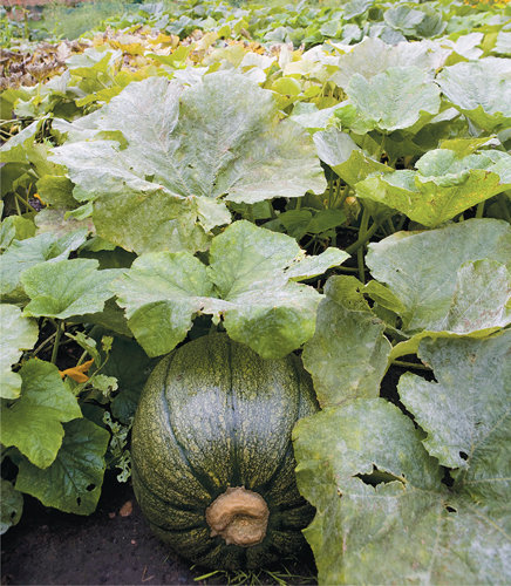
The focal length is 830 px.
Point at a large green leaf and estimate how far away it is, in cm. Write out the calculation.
Position in the image: (185, 158)
Opposite edges: (70, 177), (309, 140)
Size in the image = sqrt((309 - 70)^2 + (177 - 140)^2) = 242 px
Physical size: about 38.2 cm
Depth = focal length * physical size / size in the image = 830 * 38.2 / 242 = 131.0 cm
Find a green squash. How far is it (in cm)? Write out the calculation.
Position in the image: (223, 454)
Opposite edges: (216, 334), (230, 566)
Size in the image = sqrt((230 - 216)^2 + (566 - 334)^2) = 232 px
Physical size: about 30.3 cm
Depth = focal length * physical size / size in the image = 830 * 30.3 / 232 = 108.4 cm
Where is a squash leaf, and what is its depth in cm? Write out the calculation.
Position in the image: (226, 291)
Opposite edges: (118, 300), (346, 256)
Size in the image = sqrt((346 - 118)^2 + (300 - 256)^2) = 232 px
Physical size: about 30.1 cm
Depth = focal length * physical size / size in the image = 830 * 30.1 / 232 = 107.7 cm
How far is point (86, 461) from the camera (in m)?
1.128
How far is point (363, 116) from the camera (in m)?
1.379
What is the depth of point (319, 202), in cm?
146.8
